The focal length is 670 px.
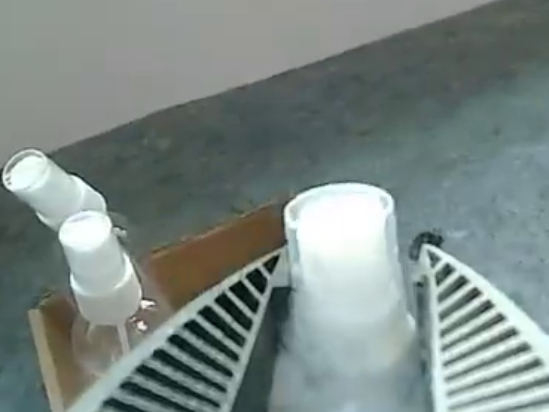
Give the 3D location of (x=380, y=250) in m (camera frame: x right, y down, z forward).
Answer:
(0.018, 0.008, 0.115)

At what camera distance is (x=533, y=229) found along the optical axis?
38.3 centimetres

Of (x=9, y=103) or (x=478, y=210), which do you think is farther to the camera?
(x=9, y=103)

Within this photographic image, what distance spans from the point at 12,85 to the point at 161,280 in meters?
0.175

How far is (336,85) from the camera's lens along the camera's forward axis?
496mm

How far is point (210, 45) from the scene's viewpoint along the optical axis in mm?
474

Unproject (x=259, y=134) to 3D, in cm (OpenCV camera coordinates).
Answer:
(-1.0, -5.0, 46.6)

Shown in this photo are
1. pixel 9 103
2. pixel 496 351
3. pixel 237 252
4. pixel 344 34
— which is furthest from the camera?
pixel 344 34

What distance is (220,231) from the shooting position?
357 millimetres

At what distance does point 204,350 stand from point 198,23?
385 mm

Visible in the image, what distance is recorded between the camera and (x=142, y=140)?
473 mm

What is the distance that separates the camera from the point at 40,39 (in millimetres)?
424

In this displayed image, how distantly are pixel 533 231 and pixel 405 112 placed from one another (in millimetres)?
130

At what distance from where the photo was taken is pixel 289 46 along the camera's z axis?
0.501 m

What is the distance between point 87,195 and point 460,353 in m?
0.201

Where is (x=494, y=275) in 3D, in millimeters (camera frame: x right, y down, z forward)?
(120, 38, 363)

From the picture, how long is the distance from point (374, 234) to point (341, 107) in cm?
37.1

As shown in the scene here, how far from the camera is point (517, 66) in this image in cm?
49.0

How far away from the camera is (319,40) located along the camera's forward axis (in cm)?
50.9

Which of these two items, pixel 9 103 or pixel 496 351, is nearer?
pixel 496 351

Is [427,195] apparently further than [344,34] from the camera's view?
No

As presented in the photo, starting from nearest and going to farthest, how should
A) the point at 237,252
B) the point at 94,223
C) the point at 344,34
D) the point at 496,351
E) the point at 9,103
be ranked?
the point at 496,351 → the point at 94,223 → the point at 237,252 → the point at 9,103 → the point at 344,34

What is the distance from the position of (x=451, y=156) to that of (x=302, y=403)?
0.332m
